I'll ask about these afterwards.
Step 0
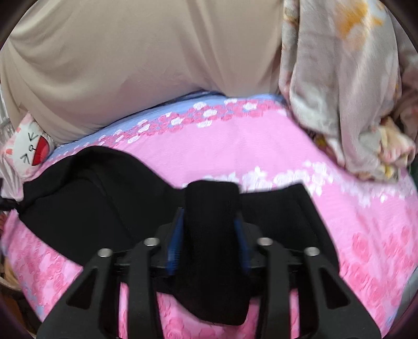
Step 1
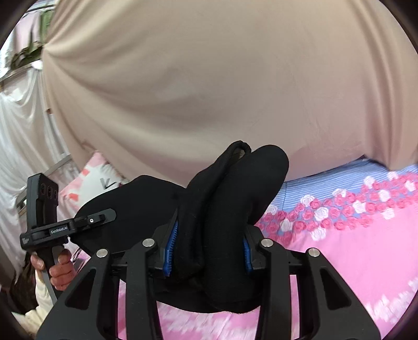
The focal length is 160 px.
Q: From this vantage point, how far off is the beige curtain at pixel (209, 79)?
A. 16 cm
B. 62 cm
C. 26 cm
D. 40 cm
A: C
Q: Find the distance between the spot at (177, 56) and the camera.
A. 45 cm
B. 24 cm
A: B
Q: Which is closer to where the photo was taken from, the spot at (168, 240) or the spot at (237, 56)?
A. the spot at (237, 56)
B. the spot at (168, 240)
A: B
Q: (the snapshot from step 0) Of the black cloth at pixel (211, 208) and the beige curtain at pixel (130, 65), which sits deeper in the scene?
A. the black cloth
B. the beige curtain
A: B
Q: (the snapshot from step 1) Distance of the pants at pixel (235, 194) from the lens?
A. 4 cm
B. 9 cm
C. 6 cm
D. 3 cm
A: B
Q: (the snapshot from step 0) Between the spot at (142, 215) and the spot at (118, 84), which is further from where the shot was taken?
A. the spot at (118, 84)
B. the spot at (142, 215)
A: A
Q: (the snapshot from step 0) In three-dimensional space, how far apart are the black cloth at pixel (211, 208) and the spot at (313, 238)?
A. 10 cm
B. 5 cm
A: A
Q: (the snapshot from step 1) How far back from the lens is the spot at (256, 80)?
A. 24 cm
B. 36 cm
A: A
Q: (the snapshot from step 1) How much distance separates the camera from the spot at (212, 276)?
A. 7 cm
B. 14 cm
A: A
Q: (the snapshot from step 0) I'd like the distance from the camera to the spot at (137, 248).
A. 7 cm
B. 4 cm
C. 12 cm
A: A
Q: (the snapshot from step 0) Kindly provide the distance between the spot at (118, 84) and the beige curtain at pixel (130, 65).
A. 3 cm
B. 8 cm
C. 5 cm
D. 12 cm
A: B
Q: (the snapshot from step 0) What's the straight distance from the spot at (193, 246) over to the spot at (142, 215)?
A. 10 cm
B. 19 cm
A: A
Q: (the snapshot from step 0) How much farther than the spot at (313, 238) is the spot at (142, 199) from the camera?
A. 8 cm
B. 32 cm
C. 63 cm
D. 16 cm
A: A
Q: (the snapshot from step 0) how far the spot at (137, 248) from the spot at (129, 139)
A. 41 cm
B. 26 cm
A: A
